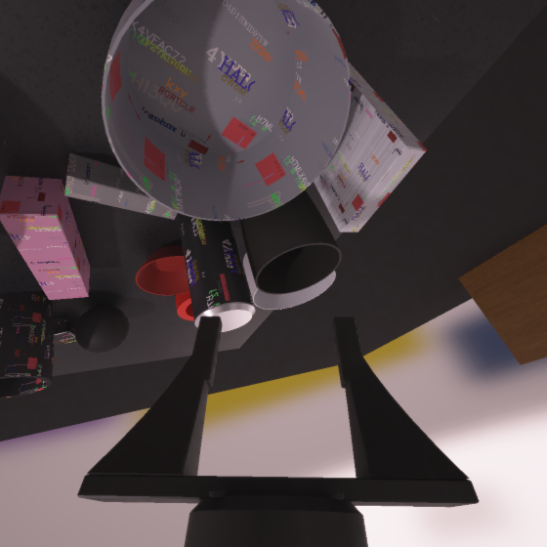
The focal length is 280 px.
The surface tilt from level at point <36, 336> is 86°.
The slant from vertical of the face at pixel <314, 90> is 12°.
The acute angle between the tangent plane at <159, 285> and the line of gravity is 31°.
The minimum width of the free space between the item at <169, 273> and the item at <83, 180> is 54 millimeters.
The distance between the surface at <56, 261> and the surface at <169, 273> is 137 millimeters.
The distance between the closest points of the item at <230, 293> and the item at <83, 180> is 8 millimeters.
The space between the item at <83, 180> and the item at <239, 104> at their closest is 34 millimeters.
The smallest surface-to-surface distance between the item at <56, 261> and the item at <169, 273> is 47 millimeters.
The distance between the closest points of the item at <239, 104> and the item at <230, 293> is 33 millimeters.
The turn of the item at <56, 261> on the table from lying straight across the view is 70°.
